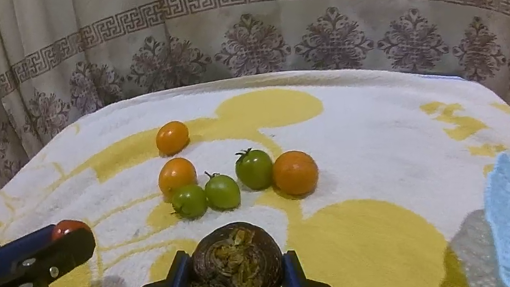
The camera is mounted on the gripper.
How wide does the orange fruit located at (296, 170) measure?
Approx. 38 millimeters
Which one's nearer, the small red tomato located at (67, 226) or the dark fruit located at (235, 283)?
The dark fruit
Quick one: depth of the orange fruit located at (296, 170)?
Approx. 234 millimeters
